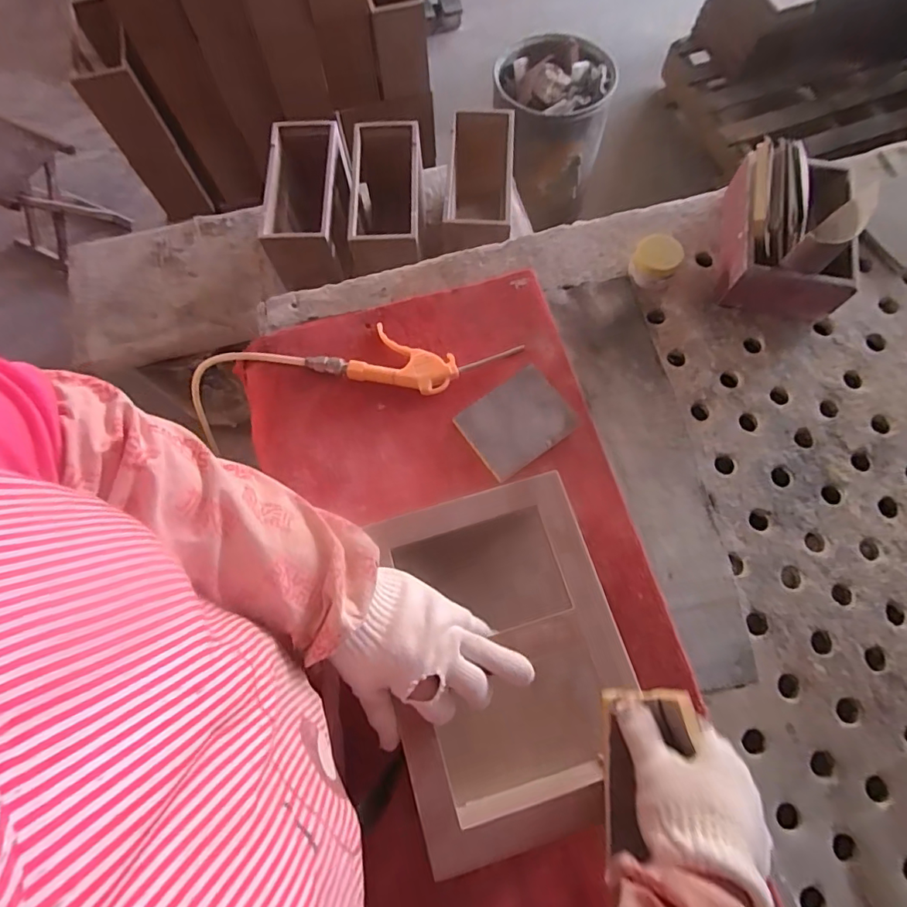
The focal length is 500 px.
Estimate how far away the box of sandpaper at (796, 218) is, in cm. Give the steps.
Edges: (796, 141), (796, 319)
True size: about 22.5 cm
Size in the image = 319 - 141 = 178 px
Depth = focal length * true size / size in the image = 500 * 22.5 / 178 = 63.2 cm
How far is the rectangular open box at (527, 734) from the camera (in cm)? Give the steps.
Edges: (465, 497), (550, 842)
True size: about 33.5 cm
Size in the image = sqrt((550 - 465)^2 + (842 - 497)^2) = 355 px
Depth = focal length * true size / size in the image = 500 * 33.5 / 355 = 47.2 cm
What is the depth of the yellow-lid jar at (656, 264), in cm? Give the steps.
Edges: (629, 261), (683, 261)
True size: about 7.1 cm
Size in the image = 683 - 629 = 54 px
Depth = focal length * true size / size in the image = 500 * 7.1 / 54 = 65.7 cm
